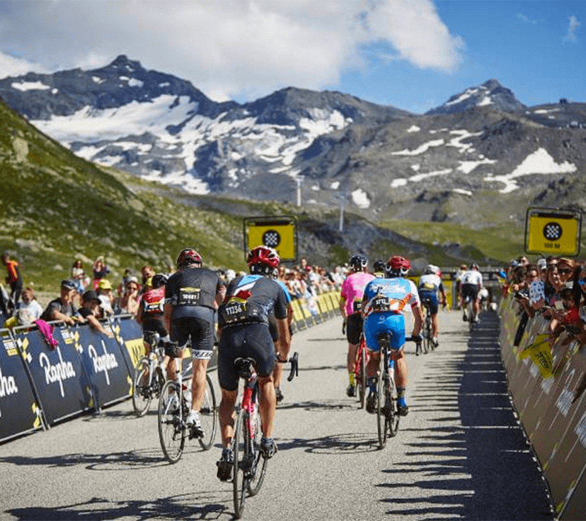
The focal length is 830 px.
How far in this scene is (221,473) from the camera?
22.4ft

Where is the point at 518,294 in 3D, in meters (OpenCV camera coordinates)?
(4.11, 0.61, 15.04)

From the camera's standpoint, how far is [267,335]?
726cm

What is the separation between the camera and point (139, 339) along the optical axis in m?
15.3

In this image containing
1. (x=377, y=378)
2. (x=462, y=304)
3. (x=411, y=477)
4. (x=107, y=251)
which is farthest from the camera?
(x=107, y=251)

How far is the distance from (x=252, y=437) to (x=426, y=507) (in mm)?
1616

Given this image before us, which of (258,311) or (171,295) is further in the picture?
(171,295)

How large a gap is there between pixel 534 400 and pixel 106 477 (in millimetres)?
5188

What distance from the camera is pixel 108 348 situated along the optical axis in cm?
1370

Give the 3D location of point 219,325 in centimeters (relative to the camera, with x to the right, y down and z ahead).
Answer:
(-68, 60, 761)

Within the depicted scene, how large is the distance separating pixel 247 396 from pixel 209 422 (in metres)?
4.47

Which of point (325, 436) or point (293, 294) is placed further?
point (293, 294)

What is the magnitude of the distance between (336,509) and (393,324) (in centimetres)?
349

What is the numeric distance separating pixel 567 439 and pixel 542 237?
17432 millimetres

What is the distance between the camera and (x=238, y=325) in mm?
7230

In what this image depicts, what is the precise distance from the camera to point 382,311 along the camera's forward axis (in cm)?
1024

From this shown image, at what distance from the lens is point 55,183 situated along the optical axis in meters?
73.6

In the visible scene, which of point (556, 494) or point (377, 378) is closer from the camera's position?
point (556, 494)

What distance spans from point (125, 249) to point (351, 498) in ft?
205

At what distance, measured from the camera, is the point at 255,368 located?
23.6 ft

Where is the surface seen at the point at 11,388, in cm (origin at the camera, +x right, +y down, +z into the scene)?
(-356, 162, 1044)

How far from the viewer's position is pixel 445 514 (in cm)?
691

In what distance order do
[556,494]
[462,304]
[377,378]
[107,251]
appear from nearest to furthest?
1. [556,494]
2. [377,378]
3. [462,304]
4. [107,251]
